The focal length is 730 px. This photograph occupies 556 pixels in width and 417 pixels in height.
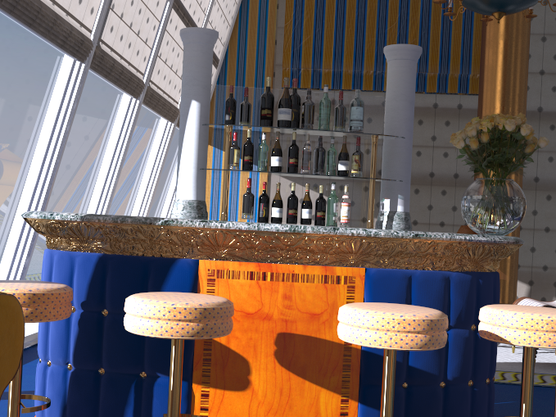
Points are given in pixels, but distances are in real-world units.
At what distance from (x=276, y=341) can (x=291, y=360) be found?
0.10 m

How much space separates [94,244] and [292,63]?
6.89 meters

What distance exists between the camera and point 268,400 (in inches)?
118

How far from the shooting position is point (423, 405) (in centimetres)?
312

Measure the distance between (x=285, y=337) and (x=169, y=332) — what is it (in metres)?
0.74

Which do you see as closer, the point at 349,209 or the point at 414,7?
the point at 349,209

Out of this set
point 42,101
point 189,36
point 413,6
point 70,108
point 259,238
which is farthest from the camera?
point 42,101

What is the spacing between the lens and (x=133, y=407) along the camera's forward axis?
2.99 metres

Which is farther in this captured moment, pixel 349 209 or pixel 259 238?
pixel 349 209

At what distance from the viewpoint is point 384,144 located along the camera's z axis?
4506mm

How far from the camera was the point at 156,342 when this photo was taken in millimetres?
2985

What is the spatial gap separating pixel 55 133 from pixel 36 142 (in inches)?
861

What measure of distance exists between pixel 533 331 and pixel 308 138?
194cm

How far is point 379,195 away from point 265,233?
1658 millimetres

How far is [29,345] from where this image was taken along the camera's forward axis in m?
5.60

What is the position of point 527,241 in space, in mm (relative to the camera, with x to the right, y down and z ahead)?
(3205, 423, 9430)

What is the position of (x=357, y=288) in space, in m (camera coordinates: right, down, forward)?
(0.33, 0.34, 3.07)

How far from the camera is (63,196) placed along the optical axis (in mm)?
26875

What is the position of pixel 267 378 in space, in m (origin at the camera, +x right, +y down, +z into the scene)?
(-0.04, 0.70, 3.01)

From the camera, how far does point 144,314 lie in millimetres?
2429

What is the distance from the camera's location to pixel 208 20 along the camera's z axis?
8.29 m

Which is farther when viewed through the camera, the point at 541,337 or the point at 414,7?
the point at 414,7

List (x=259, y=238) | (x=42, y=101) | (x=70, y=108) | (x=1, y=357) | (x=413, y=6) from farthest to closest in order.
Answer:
(x=42, y=101) → (x=413, y=6) → (x=70, y=108) → (x=259, y=238) → (x=1, y=357)
